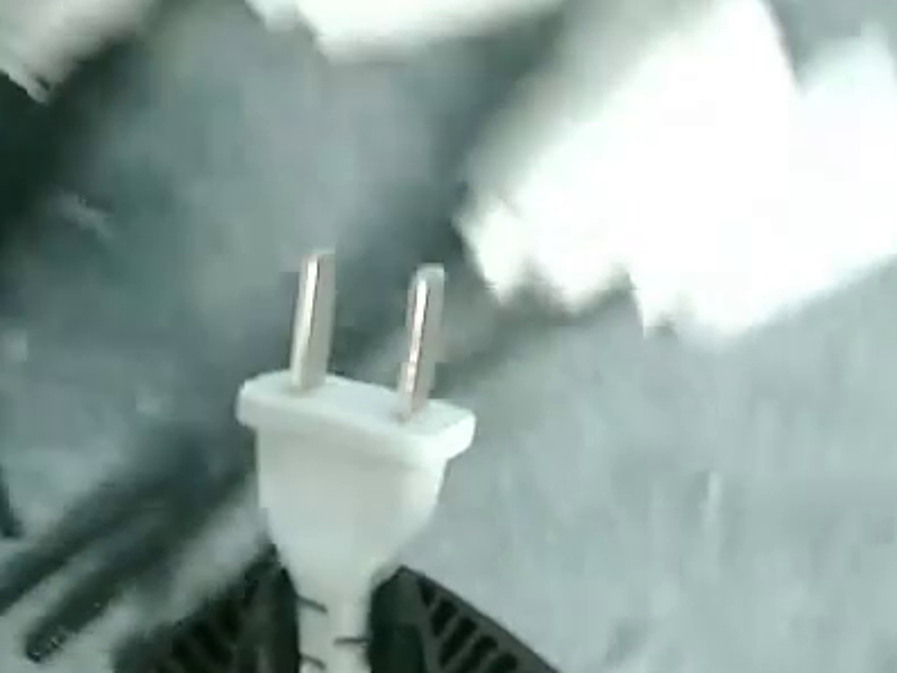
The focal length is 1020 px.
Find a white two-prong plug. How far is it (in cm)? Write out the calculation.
Location: (356, 454)
Edges: (262, 502), (450, 461)
Span in pixels = sqrt((450 - 262)^2 + (502 - 461)^2) = 192 px
Real span ≈ 2.5 cm
Distance from the camera = focal length * real span / span in pixels = 1020 * 2.5 / 192 = 13.3 cm
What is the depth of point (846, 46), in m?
0.206
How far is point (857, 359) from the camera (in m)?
0.208
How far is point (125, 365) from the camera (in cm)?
19.2
